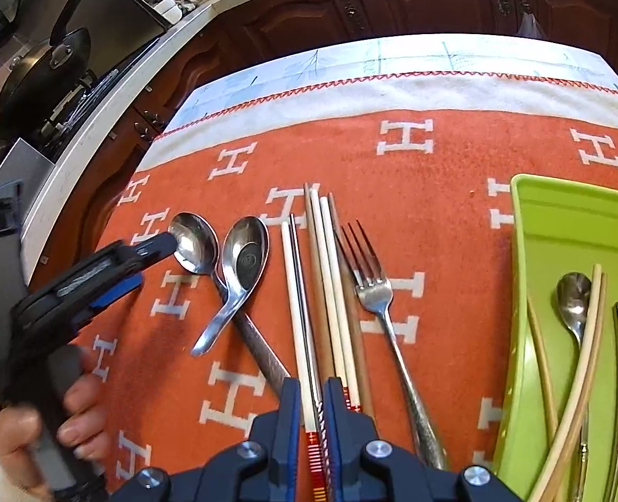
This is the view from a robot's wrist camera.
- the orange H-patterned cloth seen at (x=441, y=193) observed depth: 21 cm
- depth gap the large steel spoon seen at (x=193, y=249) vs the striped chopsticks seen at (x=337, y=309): 6 cm
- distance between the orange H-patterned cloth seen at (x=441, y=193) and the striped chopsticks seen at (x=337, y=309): 11 cm
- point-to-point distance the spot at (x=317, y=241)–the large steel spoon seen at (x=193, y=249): 11 cm
